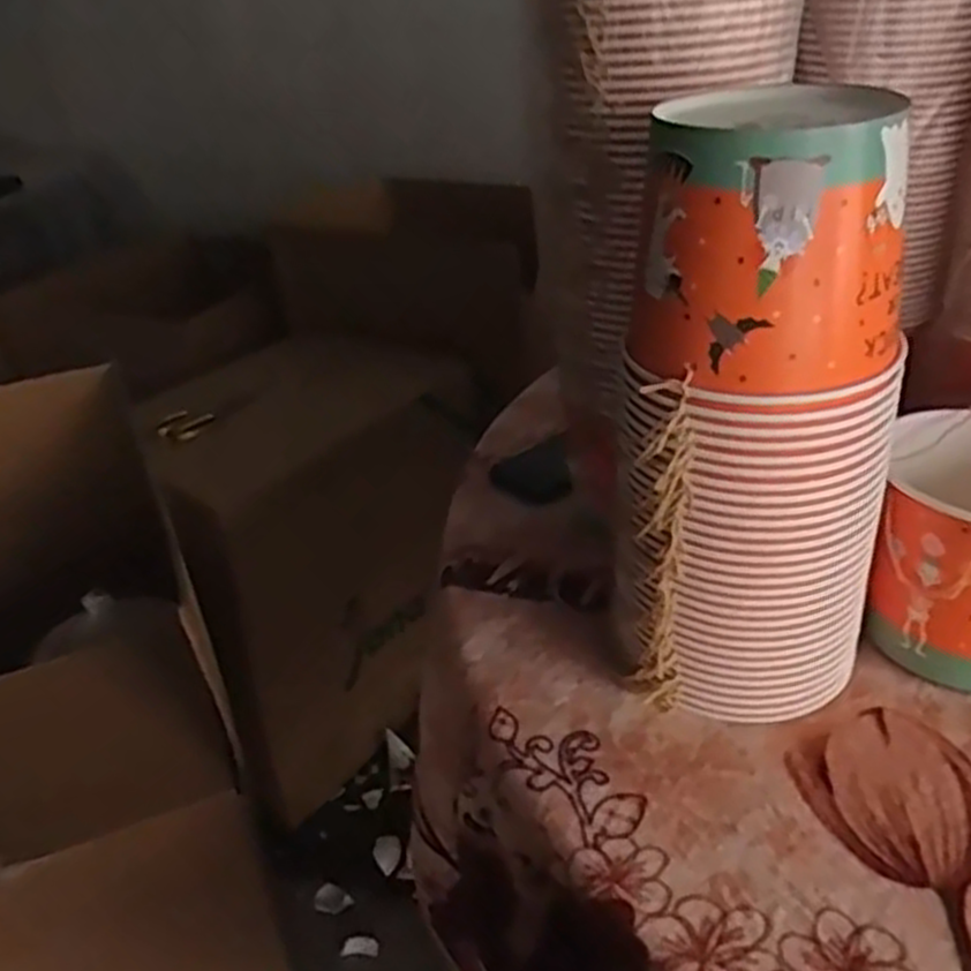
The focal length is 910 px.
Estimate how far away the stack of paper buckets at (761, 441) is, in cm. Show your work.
Opposite edges: (773, 85), (757, 721)
True size ≈ 38.9 cm
Apparent size = √((773 − 757)² + (721 − 85)²) = 636 px
Distance from the camera = focal length × true size / apparent size = 910 × 38.9 / 636 = 55.7 cm
